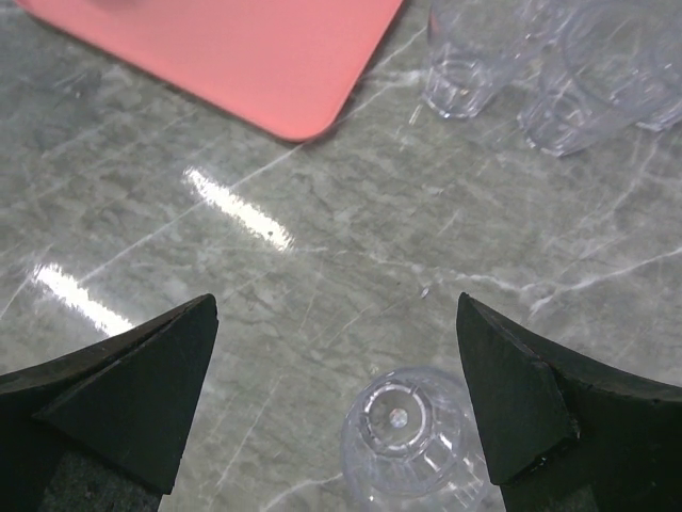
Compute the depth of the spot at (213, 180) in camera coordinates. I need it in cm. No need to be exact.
34 centimetres
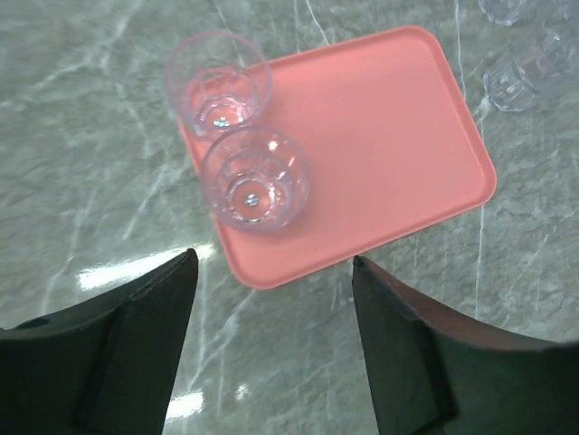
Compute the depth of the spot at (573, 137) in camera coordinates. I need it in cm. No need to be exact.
43 centimetres
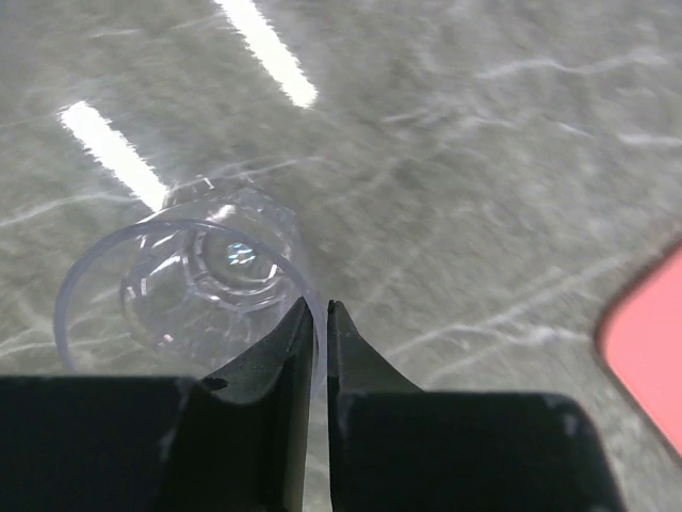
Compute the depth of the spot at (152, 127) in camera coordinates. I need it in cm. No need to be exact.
19 centimetres
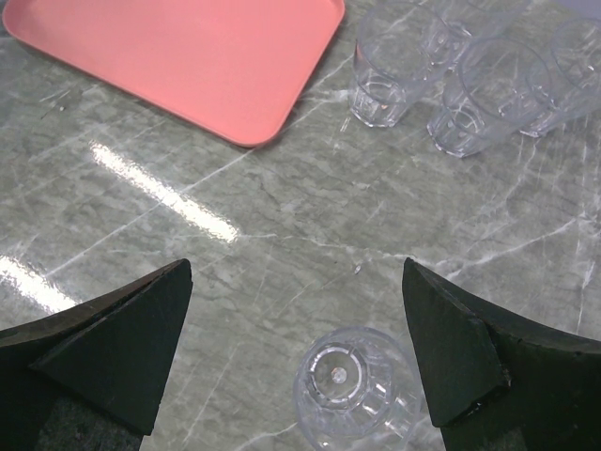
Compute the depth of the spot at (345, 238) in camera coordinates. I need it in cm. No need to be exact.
35 centimetres
